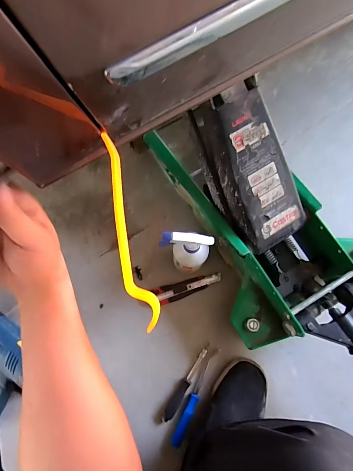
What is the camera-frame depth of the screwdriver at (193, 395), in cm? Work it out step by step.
Opposite edges: (214, 351), (173, 447)
Actual size across the view: about 21.8 cm
Apparent size = sqrt((214 - 173)^2 + (447 - 351)^2) = 104 px
Focal length: about 300 px
Distance = focal length * actual size / apparent size = 300 * 21.8 / 104 = 62.9 cm
